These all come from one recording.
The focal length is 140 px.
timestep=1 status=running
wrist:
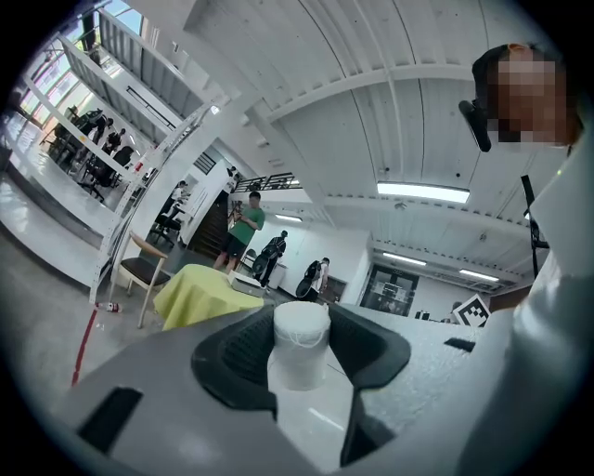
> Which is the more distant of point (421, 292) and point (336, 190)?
Point (421, 292)
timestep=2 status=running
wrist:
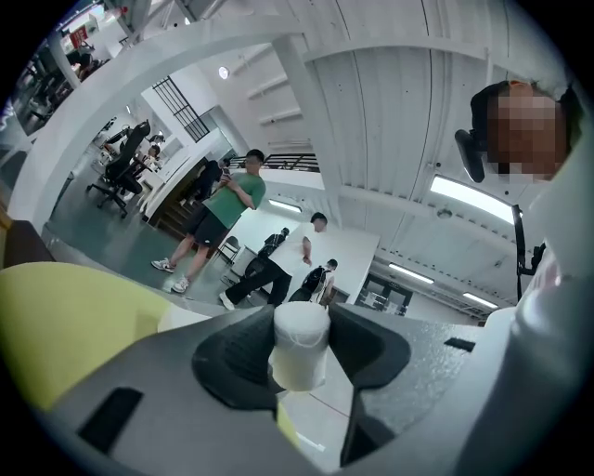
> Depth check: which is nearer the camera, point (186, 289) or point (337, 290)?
Point (186, 289)
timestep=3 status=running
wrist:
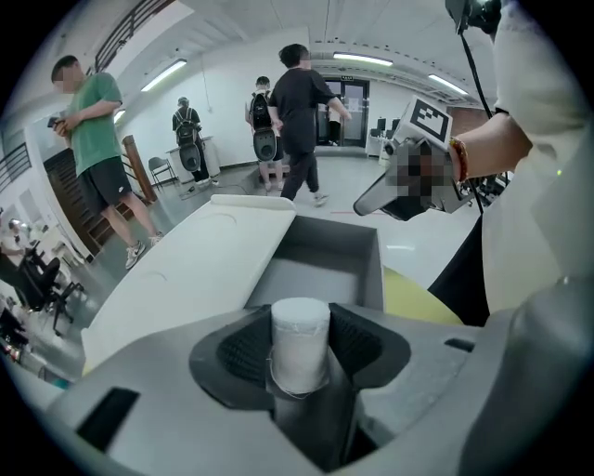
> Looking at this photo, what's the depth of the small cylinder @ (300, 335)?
Approx. 0.08 m
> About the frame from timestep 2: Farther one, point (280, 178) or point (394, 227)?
Point (280, 178)
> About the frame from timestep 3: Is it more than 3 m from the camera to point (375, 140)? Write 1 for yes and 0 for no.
1
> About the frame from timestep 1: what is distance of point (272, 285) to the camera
Approx. 3.92 m
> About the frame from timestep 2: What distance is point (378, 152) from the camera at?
Approx. 1.58 m
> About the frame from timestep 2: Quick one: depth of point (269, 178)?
Approx. 3.41 m
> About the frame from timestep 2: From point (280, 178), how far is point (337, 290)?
Approx. 2.84 m
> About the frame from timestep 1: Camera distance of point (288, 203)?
Approx. 3.96 m
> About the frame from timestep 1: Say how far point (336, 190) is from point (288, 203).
Approx. 1.53 m
